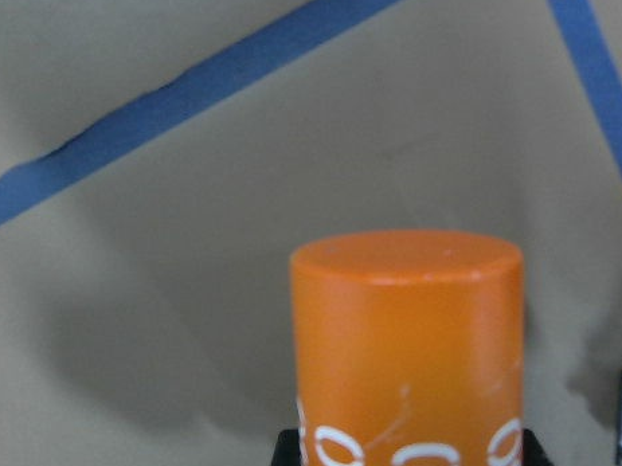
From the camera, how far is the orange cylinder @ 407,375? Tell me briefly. The range from the camera to the orange cylinder @ 407,375 is 106 millimetres.
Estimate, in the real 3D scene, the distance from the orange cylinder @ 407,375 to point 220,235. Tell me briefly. The vector from the orange cylinder @ 407,375 to point 220,235 has a length of 79 millimetres.
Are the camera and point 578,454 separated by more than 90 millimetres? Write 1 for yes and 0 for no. 1
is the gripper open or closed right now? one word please closed
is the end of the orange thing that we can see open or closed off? the end we can see looks closed off and solid.
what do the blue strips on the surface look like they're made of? some kind of tape
